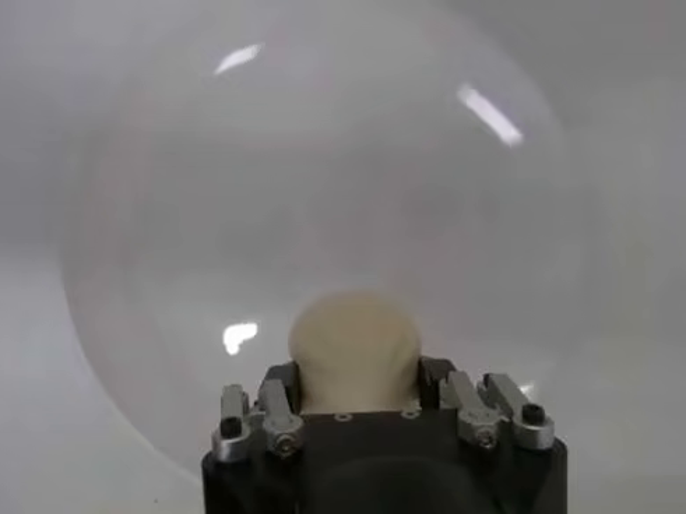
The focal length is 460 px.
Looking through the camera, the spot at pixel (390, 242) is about 29.6 centimetres away.
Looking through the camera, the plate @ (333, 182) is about 29.3 centimetres away.
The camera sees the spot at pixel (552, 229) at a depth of 29.8 centimetres.
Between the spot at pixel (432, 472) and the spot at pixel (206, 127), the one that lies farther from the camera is the spot at pixel (206, 127).
